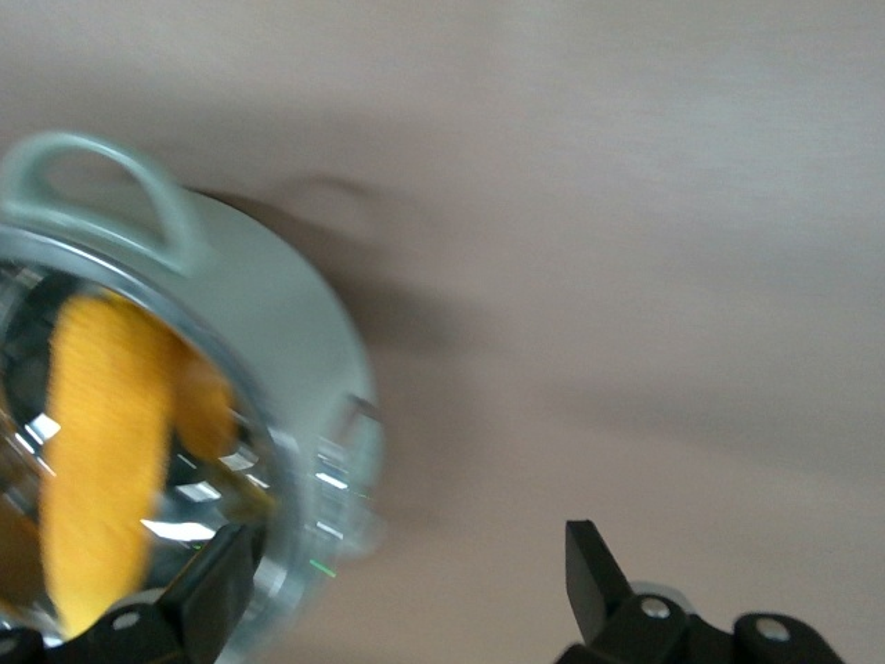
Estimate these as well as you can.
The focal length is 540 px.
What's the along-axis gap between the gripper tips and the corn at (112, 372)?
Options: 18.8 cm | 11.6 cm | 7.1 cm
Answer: 7.1 cm
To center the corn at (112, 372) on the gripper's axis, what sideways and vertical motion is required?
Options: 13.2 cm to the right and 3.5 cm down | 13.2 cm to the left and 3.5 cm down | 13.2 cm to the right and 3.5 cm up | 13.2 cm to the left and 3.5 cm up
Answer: 13.2 cm to the left and 3.5 cm up
